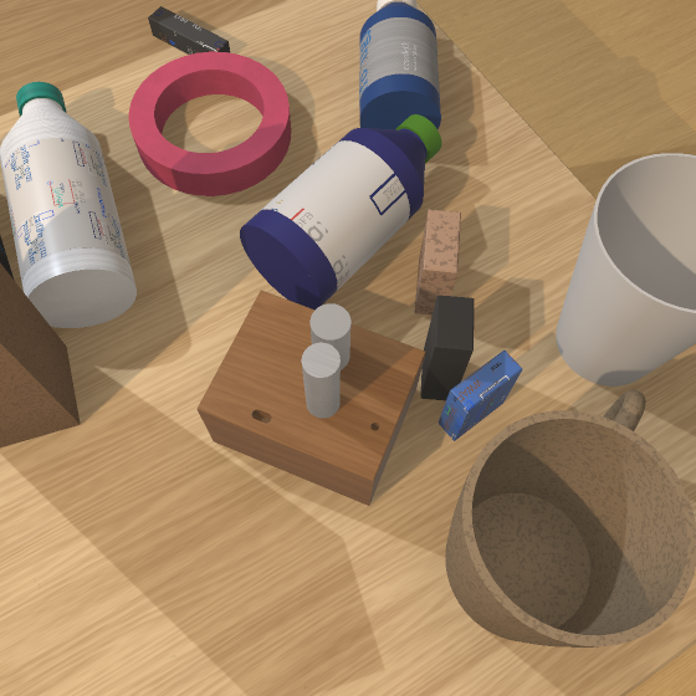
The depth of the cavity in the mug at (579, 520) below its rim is 104 mm.
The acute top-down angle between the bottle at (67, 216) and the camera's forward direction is 20°.
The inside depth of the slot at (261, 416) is 5 mm.
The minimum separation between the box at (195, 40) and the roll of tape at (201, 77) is 6 mm.
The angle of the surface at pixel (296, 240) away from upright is 74°.
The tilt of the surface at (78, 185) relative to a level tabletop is 33°.
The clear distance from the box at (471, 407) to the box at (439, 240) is 52 mm.
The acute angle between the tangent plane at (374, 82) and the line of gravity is 48°.
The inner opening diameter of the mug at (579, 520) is 88 mm.
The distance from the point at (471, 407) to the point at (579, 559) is 105 mm.
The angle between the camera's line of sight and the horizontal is 65°.
